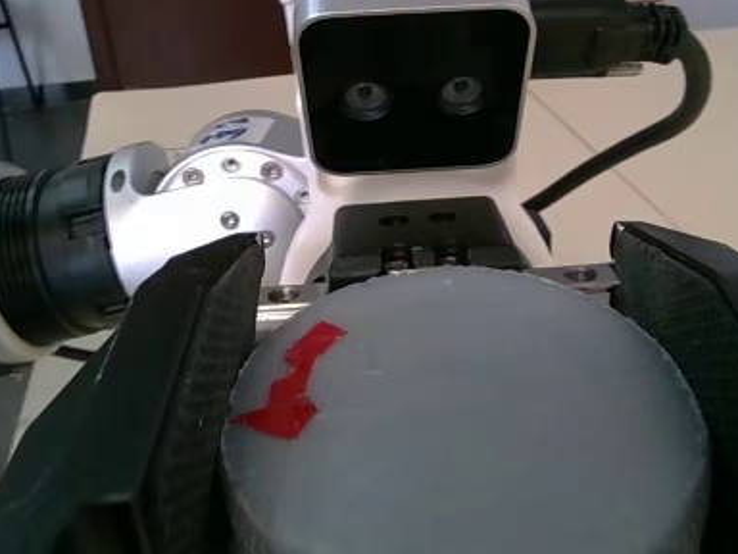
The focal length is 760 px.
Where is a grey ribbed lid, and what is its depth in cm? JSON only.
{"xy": [491, 478], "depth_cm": 6.8}
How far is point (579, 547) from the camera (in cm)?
6.3
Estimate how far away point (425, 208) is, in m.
0.15
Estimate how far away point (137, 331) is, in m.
0.07
